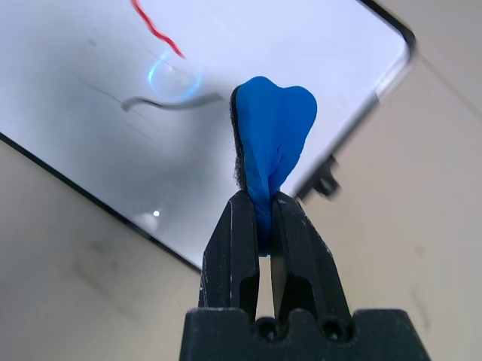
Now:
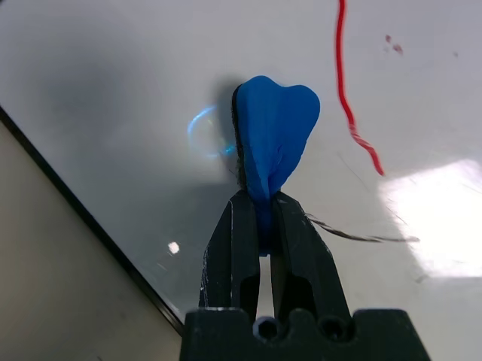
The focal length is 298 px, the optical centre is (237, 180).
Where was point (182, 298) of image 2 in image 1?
[85, 186]
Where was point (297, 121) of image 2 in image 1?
moved
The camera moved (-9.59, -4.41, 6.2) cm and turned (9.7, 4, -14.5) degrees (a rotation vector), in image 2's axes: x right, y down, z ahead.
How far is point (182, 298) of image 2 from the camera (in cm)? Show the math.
Match in image 1: (85, 186)
Lens distortion: small
With the camera's turn undone = (85, 186) rotated by (-9.7, -4, 14.5) degrees = (54, 195)
Shift in x = 54 - 182 = -128 px
Pixels from centre = 54 - 237 = -183 px
Depth = (focal length * move right - pixels from centre * move ahead) / shift = (298 * (-9.59) - (-183) * 6.2) / (-128) = (-2857.82 - (-1134.6)) / (-128) = -1723.22 / (-128) = 13.5 cm
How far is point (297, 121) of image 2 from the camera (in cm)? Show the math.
Match in image 1: it moved, so can't triangulate
Depth: about 12.1 cm
